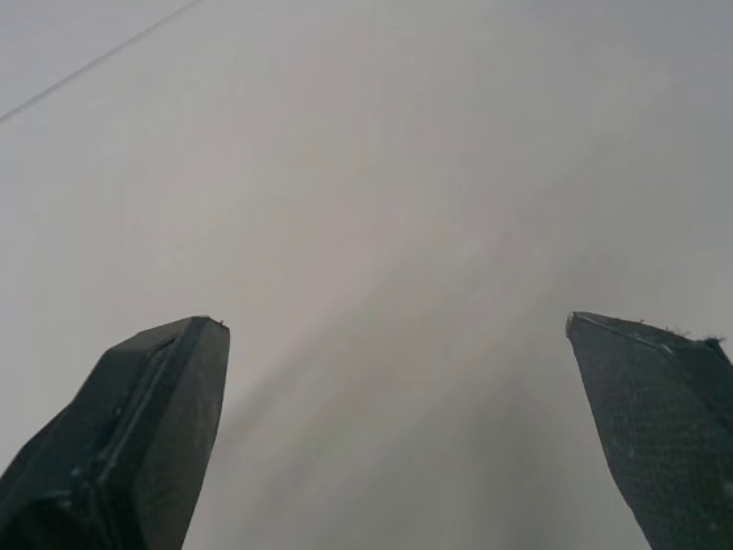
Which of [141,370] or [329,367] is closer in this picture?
[141,370]

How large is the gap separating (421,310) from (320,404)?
0.151 ft

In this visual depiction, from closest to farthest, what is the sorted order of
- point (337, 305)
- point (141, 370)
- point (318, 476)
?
1. point (141, 370)
2. point (318, 476)
3. point (337, 305)

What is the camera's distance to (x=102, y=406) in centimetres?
6.0

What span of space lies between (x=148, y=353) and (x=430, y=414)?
9.9 centimetres

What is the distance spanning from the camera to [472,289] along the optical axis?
0.176m

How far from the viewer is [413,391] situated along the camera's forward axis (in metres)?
0.157

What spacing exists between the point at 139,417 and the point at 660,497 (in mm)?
71

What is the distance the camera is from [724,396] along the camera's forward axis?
64mm

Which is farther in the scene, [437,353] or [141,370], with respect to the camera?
[437,353]

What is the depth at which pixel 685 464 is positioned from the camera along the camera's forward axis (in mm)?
67

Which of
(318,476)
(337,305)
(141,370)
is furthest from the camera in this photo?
(337,305)

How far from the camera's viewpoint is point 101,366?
68mm

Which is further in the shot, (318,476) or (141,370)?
(318,476)

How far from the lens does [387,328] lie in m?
0.172

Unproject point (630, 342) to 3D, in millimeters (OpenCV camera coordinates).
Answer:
(41, 10, 80)

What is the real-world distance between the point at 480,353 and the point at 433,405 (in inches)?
0.88

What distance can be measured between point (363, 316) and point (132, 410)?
0.119 meters

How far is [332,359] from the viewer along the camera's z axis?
0.167m

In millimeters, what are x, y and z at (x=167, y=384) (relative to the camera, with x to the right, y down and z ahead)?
(-26, 15, 67)

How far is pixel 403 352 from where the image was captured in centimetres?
16.6

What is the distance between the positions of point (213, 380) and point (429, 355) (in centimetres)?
8.8

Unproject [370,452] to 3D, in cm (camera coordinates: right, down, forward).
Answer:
(0.1, 5.1, 14.6)
